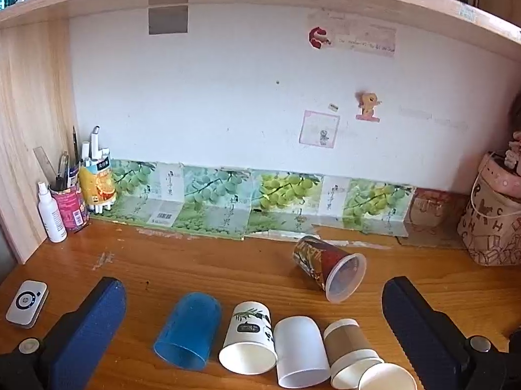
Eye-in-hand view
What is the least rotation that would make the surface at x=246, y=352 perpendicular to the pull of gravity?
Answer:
84 deg
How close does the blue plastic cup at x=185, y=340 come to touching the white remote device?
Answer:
21.5 cm
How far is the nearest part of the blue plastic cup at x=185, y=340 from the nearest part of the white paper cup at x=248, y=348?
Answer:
1.2 cm
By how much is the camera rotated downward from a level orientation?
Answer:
31 deg
